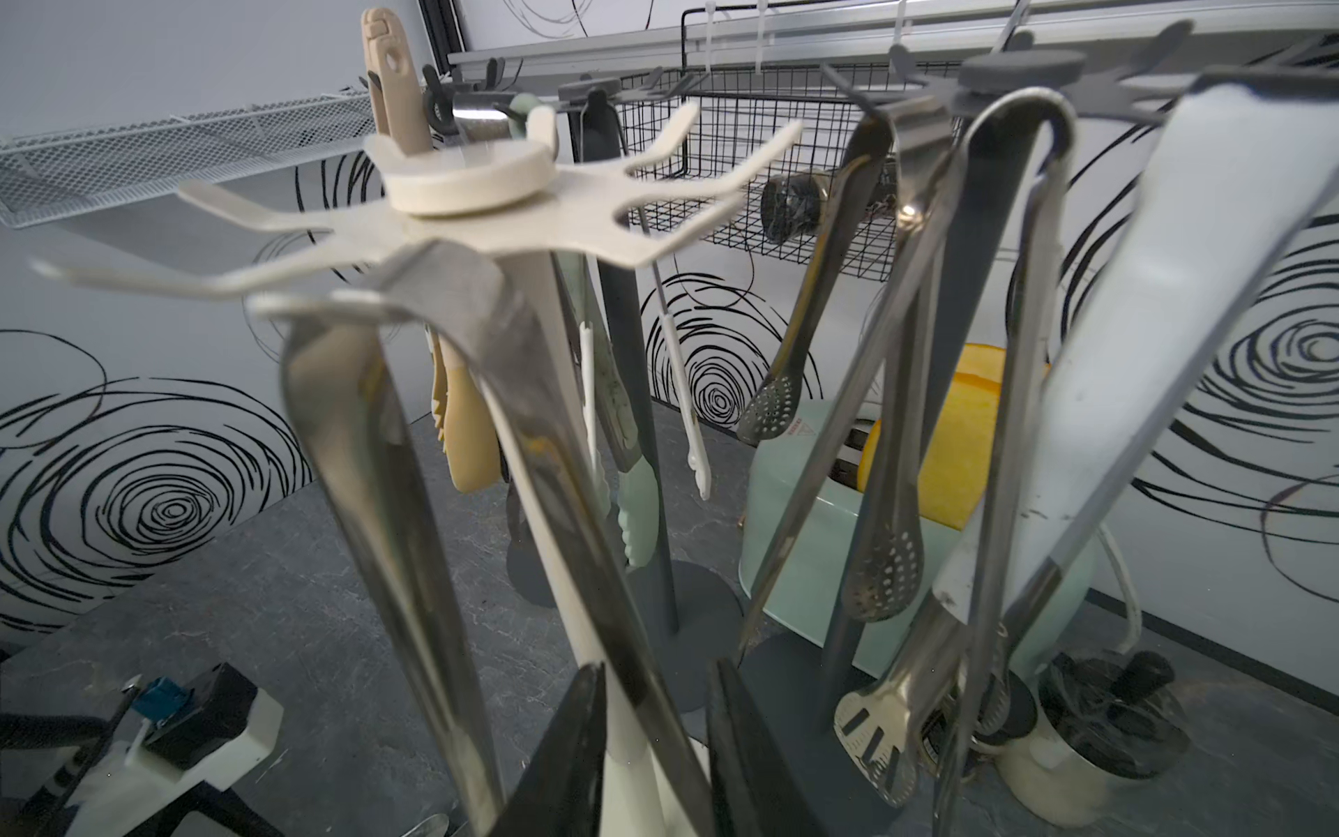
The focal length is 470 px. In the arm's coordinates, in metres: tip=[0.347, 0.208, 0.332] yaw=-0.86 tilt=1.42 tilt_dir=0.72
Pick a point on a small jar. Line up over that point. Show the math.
Small jar: pixel (1109, 717)
Where the gripper would land: (658, 684)
Gap right in the image: about 0.242 m
Gap up in the image: about 0.080 m, after correcting for the viewing angle (in raw pixels, the point is below the landing spot)
Image right, in the arm's axes = (cos(yaw), sin(yaw)) = (cos(-0.86), sin(-0.86)) = (0.652, -0.758)
Image up, in the arm's axes = (-sin(yaw), cos(yaw)) = (0.758, 0.652)
Move = gap right * image right + gap up * image up = 0.242 * (0.652, -0.758) + 0.080 * (0.758, 0.652) = (0.218, -0.131) m
New position = tip + move = (0.347, 0.208) + (0.218, -0.131) = (0.565, 0.077) m
Length of the move = sqrt(0.218^2 + (-0.131)^2) = 0.254 m
Lined up already (within 0.02 m)? 0.254 >= 0.02, so no
